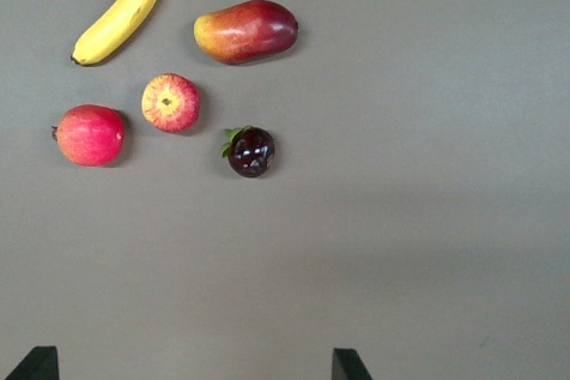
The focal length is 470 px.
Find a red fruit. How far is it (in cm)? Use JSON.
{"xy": [89, 134], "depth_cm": 54.4}
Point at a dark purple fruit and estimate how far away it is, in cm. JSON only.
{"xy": [250, 149], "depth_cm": 55.2}
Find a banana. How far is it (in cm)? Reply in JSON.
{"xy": [126, 14], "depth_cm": 55.2}
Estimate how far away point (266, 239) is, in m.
0.617
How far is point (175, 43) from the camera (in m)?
0.587
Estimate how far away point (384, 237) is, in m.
0.608
